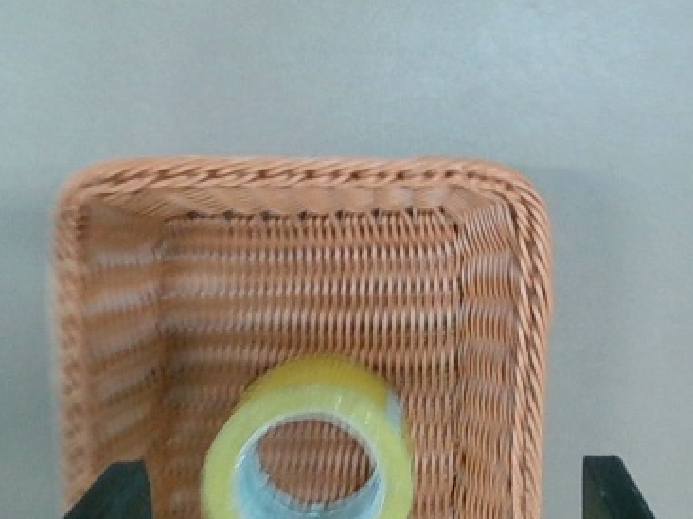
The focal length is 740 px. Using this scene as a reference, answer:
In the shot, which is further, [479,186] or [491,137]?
[491,137]

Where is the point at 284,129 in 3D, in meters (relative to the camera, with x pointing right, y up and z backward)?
(-0.034, 0.073, -0.412)

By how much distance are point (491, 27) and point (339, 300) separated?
175 mm

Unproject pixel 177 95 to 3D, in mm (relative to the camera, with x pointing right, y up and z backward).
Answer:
(-94, 92, -413)

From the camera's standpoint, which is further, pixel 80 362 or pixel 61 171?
pixel 61 171

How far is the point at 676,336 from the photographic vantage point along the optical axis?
415 millimetres

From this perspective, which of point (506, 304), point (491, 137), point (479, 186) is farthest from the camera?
point (491, 137)

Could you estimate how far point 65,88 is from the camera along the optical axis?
417 mm

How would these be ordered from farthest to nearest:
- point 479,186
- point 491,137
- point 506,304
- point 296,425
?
1. point 296,425
2. point 491,137
3. point 506,304
4. point 479,186

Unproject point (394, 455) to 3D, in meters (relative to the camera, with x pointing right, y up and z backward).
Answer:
(0.026, -0.102, -0.392)

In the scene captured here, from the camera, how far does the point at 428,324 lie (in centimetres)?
42.1

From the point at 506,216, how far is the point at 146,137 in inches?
8.10

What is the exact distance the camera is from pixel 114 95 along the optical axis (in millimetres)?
415

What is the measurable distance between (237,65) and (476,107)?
0.442 ft

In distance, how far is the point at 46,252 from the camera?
43.6 centimetres

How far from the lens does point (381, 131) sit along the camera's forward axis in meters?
0.407

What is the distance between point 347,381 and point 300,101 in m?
0.156

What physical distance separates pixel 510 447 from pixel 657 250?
0.463ft

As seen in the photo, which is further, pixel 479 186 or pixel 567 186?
pixel 567 186

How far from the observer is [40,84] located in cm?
41.8

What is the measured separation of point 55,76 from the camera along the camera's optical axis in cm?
41.6

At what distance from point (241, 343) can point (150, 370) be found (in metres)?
0.052

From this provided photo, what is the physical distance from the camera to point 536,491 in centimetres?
37.8
